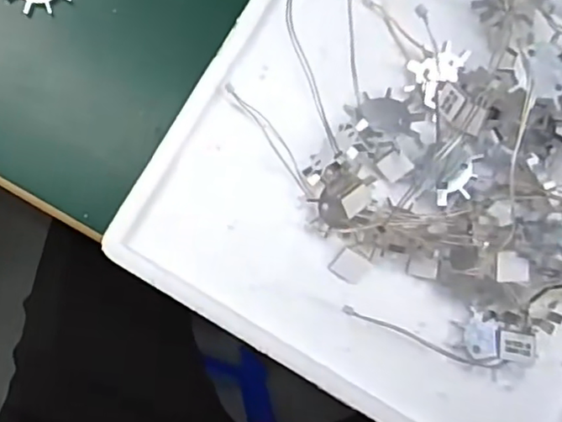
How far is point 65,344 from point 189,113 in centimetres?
29.9

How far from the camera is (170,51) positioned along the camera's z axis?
310 millimetres

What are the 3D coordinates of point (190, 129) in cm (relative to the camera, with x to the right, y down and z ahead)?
(-4.7, -4.2, 29.8)

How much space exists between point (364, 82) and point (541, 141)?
96mm

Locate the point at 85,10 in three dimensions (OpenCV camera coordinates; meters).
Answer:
(-0.107, -0.110, 0.306)

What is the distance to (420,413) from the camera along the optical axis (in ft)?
1.100

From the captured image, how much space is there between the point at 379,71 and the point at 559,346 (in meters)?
0.183

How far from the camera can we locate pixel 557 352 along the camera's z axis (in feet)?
1.170

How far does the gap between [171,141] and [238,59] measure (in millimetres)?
56

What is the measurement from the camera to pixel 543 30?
1.026 feet

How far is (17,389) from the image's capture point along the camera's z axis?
51.1cm

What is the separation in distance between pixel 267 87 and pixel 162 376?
0.333m

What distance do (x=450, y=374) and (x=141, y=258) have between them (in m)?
0.175

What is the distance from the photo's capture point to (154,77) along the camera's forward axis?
1.025 feet

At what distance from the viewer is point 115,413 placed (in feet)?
1.703

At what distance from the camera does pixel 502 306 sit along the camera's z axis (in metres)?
0.318

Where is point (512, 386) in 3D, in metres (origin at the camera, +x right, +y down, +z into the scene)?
(0.120, 0.091, 0.342)

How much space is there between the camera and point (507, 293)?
0.318 metres
